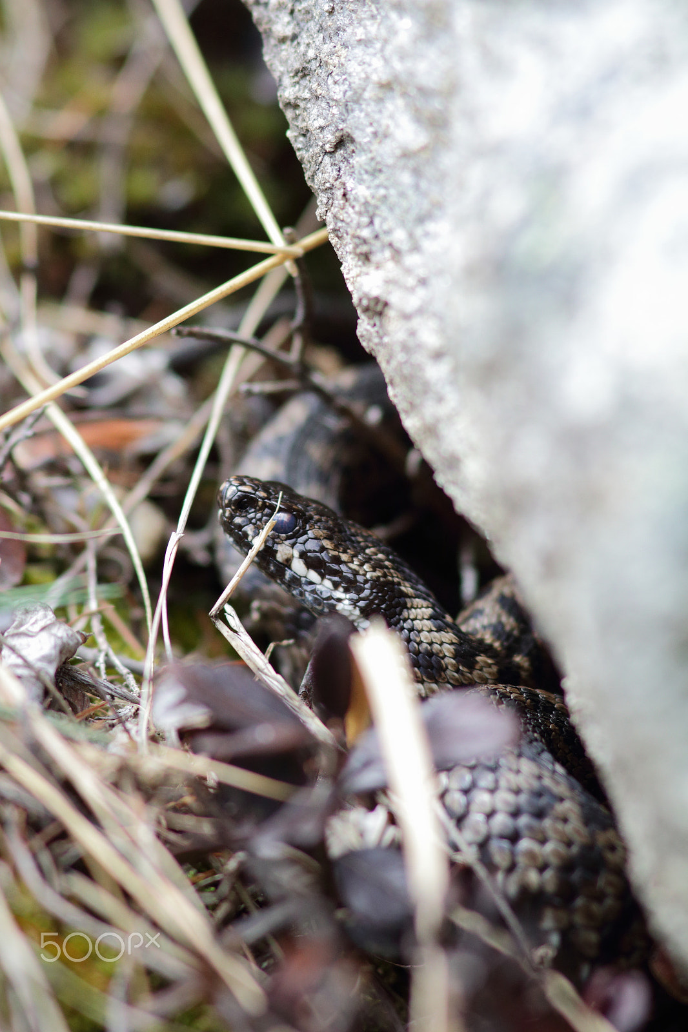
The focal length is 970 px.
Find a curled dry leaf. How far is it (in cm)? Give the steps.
Pixel: (446, 739)
Edge pixels: (341, 774), (510, 712)
Size in pixels = √((510 - 341)² + (774 - 712)²) = 180 px
Real size ≈ 2.6 cm
Depth = focal length · real size / size in pixels = 970 · 2.6 / 180 = 14.0 cm
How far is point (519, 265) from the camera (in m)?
0.136
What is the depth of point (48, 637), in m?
0.186
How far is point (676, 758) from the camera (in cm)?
12.5
